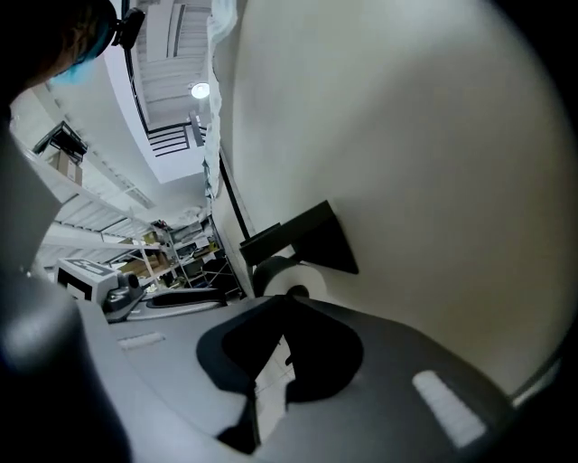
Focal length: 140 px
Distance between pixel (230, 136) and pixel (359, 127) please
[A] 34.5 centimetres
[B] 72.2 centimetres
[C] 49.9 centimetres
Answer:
C
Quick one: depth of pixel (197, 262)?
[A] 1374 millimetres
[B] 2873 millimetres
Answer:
B
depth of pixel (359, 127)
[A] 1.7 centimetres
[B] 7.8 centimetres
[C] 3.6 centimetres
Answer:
B
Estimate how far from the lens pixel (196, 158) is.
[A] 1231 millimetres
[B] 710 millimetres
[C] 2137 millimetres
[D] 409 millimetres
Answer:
C
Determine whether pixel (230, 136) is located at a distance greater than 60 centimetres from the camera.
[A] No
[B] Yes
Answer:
A
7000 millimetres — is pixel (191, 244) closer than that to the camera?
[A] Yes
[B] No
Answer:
A
